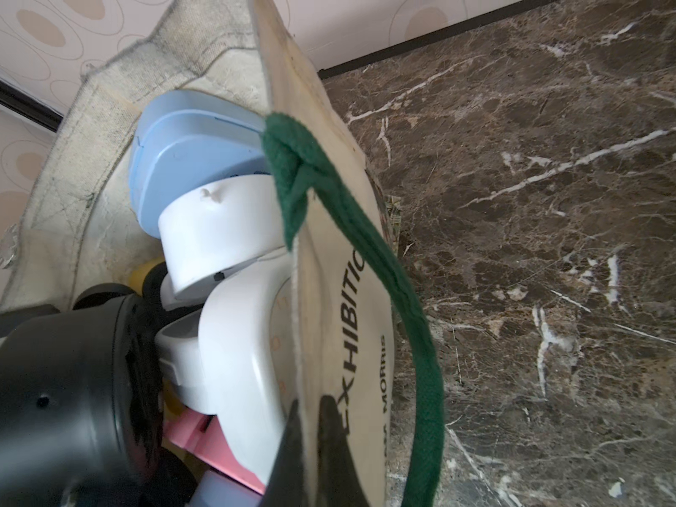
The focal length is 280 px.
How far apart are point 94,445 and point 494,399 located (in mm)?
299

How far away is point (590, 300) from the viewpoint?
271 mm

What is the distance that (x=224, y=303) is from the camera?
0.370 ft

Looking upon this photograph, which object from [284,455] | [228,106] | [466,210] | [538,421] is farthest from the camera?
[466,210]

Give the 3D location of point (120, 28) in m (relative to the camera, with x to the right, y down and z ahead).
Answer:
(-0.341, -0.328, 0.411)

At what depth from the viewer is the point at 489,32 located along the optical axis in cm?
36.5

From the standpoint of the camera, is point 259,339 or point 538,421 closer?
point 259,339

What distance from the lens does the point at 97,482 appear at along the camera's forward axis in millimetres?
105

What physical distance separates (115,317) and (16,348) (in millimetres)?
35

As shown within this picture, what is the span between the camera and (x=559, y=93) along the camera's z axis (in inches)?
12.63

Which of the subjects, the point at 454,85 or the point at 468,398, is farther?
the point at 454,85

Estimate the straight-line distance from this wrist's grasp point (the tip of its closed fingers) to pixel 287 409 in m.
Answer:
0.009

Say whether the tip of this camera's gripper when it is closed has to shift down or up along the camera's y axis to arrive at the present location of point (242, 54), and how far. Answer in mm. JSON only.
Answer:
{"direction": "up", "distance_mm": 148}

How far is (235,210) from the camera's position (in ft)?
0.454

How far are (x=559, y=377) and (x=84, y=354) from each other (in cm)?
33.9

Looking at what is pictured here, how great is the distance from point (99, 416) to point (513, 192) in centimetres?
36.4

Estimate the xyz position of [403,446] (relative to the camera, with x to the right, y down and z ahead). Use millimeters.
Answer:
(64, 179, 290)

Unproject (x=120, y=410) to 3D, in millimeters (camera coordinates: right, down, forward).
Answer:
(-86, 58, 105)

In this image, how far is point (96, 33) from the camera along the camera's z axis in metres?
0.416

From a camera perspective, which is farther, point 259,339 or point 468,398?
point 468,398

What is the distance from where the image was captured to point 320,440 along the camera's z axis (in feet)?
0.244

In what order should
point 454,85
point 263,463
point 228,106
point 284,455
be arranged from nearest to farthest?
point 284,455
point 263,463
point 228,106
point 454,85

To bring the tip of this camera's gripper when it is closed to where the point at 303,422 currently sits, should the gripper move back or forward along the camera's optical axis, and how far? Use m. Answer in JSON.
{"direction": "back", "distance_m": 0.024}

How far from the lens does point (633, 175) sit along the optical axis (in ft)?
0.925

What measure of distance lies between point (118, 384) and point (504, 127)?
1.294 feet

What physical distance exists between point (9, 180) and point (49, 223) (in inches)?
24.63

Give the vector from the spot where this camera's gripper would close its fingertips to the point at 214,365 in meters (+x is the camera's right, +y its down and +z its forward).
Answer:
(-0.040, -0.009, 0.012)
